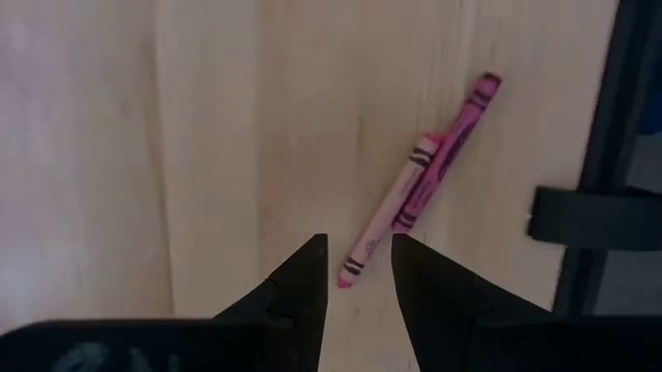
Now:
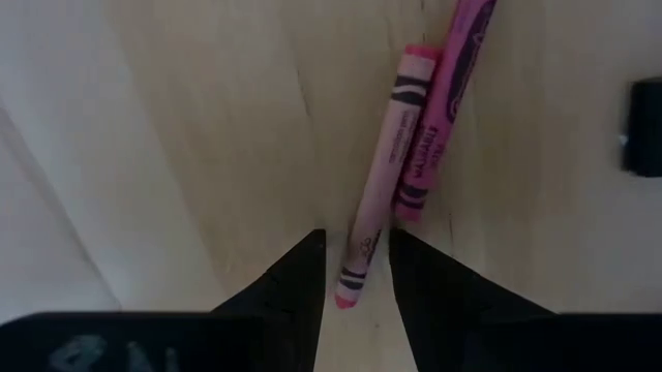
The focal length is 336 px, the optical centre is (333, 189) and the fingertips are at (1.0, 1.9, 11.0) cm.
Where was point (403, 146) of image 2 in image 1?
[409, 188]
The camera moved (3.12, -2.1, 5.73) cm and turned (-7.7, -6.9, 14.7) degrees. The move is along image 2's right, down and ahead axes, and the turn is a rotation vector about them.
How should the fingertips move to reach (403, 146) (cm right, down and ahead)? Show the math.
In image 1: (409, 188)
Lens distortion: small
Without the rotation = (409, 188) rotated by (7.7, 6.9, -14.7) degrees = (445, 116)
Shift in x = 445 - 403 = 42 px
Pixels from centre = 445 - 333 = 112 px
Depth = (focal length × move right - pixels from centre × move ahead) / shift = (336 × 3.12 - 112 × 5.73) / 42 = (1048.32 - 641.76) / 42 = 406.56 / 42 = 9.7 cm
Right of the camera = (x - centre x) × depth / focal length = (403 - 333) × 9.7 / 336 = 2.0 cm
Down from the camera = (y - centre y) × depth / focal length = (146 - 189) × 9.7 / 336 = -1.2 cm
Offset = (right, down, depth) - fingertips = (2.0, -1.2, 9.7) - (1.0, 1.9, 11.0) = (1.0, -3.1, -1.3) cm
Between the fingers? no
